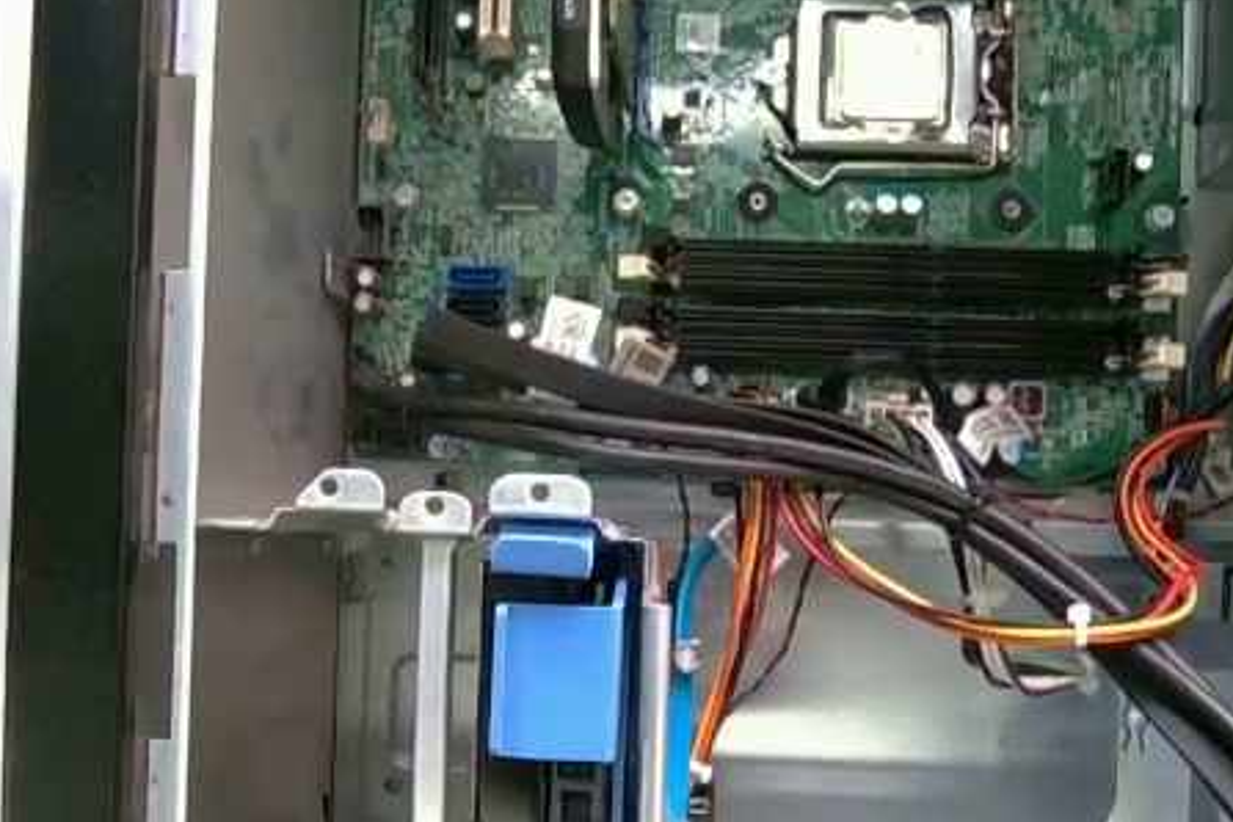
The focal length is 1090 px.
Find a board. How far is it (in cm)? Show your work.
Position in the image: (475, 172)
Opposite edges: (365, 114), (1181, 114)
Span in pixels = 1181 - 365 = 816 px
Real span ≈ 24.2 cm
Depth = focal length × real span / span in pixels = 1090 × 24.2 / 816 = 32.3 cm
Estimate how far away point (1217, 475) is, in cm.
31.0
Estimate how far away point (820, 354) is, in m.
0.315
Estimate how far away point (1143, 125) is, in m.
0.320
